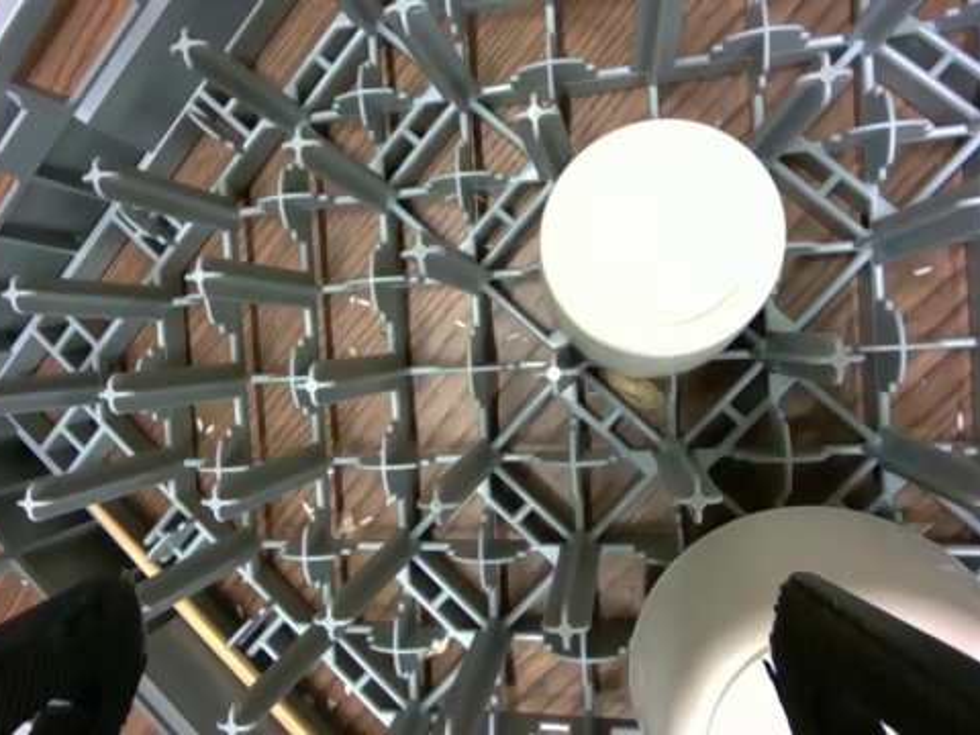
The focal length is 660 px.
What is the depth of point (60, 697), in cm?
7.7
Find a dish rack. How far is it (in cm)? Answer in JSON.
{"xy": [115, 307], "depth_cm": 27.0}
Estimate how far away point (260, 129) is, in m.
0.286
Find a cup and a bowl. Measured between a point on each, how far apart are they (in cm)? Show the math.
Cup: pixel (662, 243), depth ≈ 15.8 cm
Bowl: pixel (915, 578), depth ≈ 17.4 cm
Offset in the image plane ≈ 11.2 cm
Depth offset = 17.4 - 15.8 = 1.6 cm
Straight-line distance = √(offset in the image plane² + depth offset²) = √(11.2² + 1.6²) = 11.3 cm
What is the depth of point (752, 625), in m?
0.175
